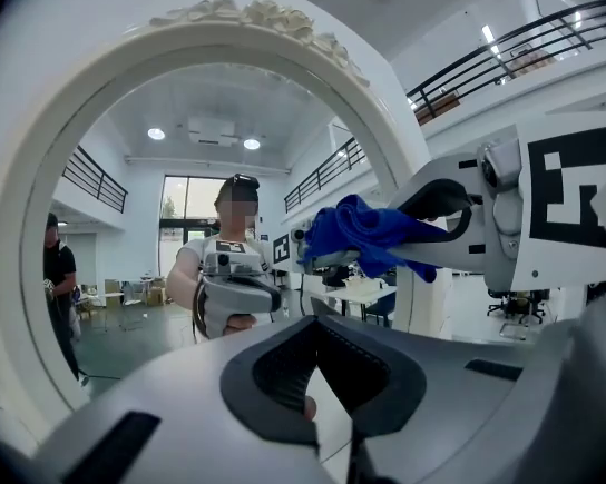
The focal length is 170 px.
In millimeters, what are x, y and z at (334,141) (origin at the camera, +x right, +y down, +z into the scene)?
(836, -2718, 4051)

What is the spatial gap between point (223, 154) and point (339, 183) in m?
4.366

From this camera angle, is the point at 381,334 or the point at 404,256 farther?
the point at 404,256

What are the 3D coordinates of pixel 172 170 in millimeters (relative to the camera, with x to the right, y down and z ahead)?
(-4715, -2473, 4910)

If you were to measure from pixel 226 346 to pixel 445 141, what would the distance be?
269.3 cm

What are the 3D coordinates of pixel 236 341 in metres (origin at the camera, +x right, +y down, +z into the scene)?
(-0.032, 0.047, 0.072)

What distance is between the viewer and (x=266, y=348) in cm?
6.7

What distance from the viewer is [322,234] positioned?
0.160m

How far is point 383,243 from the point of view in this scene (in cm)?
12.9

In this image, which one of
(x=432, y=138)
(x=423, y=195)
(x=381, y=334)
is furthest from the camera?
(x=432, y=138)

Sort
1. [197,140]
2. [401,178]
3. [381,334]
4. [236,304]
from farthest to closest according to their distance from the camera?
[197,140], [401,178], [236,304], [381,334]

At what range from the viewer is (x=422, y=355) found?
1.92 inches

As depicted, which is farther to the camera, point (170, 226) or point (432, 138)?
point (170, 226)

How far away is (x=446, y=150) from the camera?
1.543 meters

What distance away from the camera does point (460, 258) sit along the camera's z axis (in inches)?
3.77

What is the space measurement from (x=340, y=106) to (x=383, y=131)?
78 millimetres

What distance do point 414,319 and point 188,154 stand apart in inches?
270.89

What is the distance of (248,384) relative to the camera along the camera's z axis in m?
0.046

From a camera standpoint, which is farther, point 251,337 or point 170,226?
point 170,226

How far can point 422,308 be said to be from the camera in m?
0.206

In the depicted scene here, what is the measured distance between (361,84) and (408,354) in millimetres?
303

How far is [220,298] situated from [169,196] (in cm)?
689.5

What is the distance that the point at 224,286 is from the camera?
18.4cm
